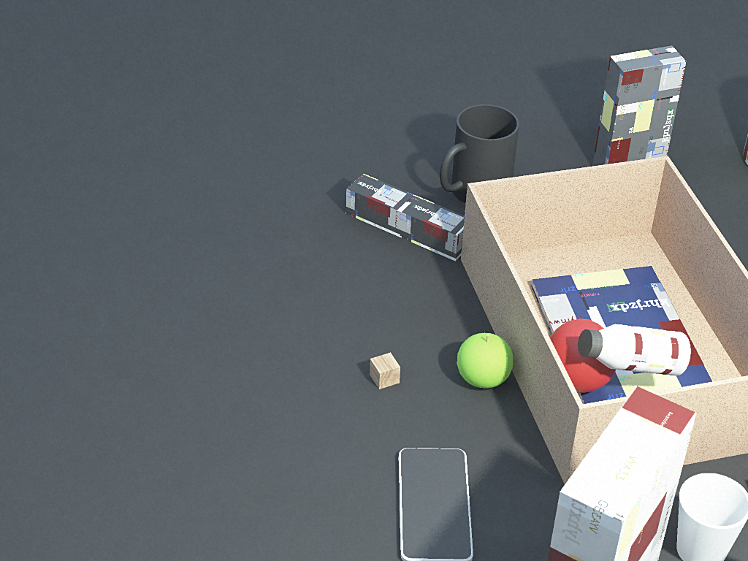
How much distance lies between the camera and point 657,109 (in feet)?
6.016

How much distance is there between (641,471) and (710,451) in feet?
1.065

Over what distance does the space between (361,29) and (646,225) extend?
609 mm

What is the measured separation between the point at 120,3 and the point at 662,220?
94.8 centimetres

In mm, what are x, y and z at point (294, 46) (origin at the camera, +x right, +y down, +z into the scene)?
(-121, -354, 2129)

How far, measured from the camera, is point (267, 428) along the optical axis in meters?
1.544

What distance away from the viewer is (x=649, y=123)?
72.66 inches

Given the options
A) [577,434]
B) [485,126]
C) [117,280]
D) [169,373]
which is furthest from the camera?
[485,126]

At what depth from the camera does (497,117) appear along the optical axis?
6.043 feet

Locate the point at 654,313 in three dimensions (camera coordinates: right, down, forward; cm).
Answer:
(33.5, 4.0, 168.0)

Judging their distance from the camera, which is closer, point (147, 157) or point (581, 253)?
point (581, 253)

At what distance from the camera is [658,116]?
184.3cm

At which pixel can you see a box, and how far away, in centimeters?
[639,105], 181.9 centimeters

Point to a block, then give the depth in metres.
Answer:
[384, 370], 1.579 metres

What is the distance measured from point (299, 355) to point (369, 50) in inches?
26.10

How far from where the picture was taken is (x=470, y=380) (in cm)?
157.6

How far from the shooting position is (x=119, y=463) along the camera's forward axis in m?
1.500

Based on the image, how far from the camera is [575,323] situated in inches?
60.96

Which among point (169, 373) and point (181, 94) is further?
point (181, 94)
